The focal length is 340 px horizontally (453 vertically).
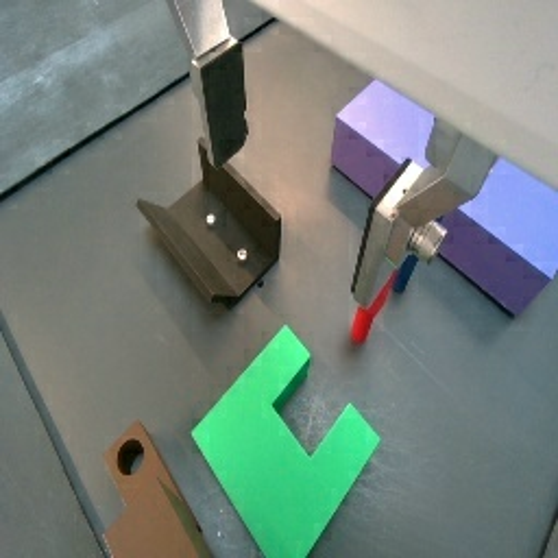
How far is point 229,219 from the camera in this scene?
368 mm

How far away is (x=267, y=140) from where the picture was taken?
17.08 inches

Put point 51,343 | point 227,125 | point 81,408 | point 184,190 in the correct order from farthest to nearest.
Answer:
point 184,190 > point 51,343 > point 81,408 > point 227,125

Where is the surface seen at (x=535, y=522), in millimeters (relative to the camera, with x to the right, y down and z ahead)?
(196, 137, 253)

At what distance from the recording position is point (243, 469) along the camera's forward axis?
0.24 metres

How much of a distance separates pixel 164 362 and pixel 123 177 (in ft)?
0.64

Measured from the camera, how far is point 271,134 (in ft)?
1.44

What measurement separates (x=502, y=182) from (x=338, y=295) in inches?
7.05

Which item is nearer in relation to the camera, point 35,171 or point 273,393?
point 273,393

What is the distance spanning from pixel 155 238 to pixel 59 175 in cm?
15.0

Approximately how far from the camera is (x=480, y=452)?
27.4cm

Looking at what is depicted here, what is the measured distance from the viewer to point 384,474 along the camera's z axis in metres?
0.27

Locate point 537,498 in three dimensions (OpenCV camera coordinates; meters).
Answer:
(0.204, 0.127, 0.260)

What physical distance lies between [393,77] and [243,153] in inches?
14.53

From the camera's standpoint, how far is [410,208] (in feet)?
0.35

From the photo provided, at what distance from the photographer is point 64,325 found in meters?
0.32

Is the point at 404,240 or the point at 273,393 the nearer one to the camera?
the point at 404,240

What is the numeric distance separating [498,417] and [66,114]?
519mm

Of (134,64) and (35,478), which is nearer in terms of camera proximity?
(35,478)

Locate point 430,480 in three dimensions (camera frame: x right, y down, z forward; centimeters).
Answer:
(12.4, 11.9, 26.5)

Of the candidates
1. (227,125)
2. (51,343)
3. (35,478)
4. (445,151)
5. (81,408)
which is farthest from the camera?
(51,343)

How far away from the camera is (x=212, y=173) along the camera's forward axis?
0.36 metres
